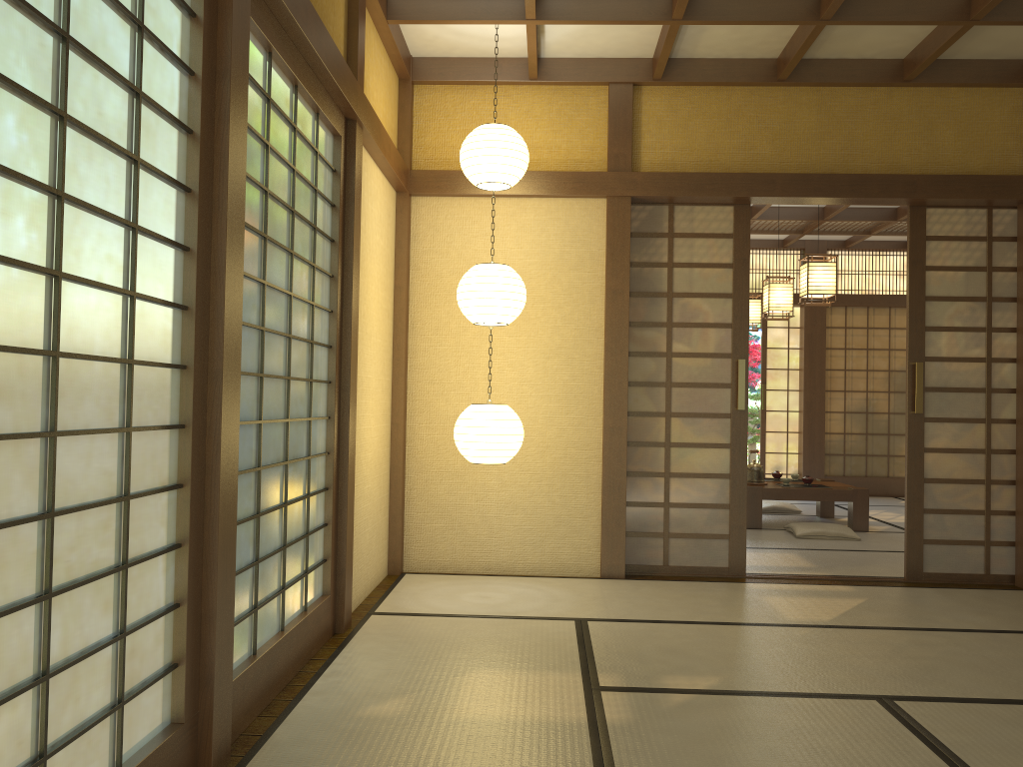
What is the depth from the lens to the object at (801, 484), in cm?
754.9
